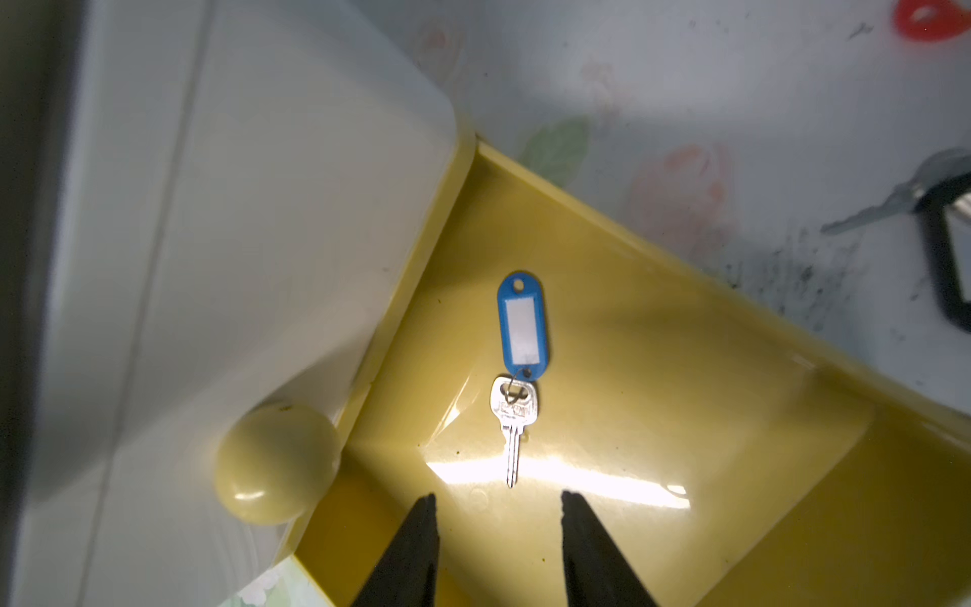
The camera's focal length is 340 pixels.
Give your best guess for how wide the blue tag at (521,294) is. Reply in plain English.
About 2.2 centimetres.
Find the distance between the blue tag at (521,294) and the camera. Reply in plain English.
Estimated at 16.7 centimetres.
